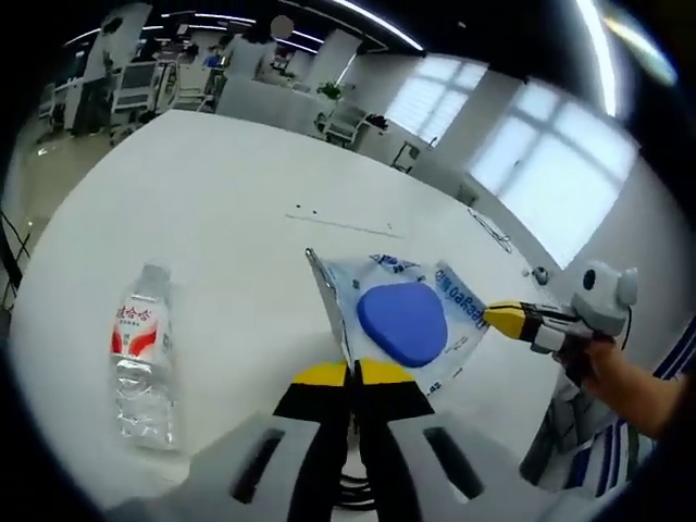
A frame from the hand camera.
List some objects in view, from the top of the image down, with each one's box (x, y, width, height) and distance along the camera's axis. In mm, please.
1. green potted plant: [316, 82, 27, 19]; 2815 mm
2. office chair: [322, 103, 46, 45]; 2851 mm
3. office chair: [390, 141, 30, 32]; 2887 mm
4. blue plastic lid: [357, 283, 91, 85]; 166 mm

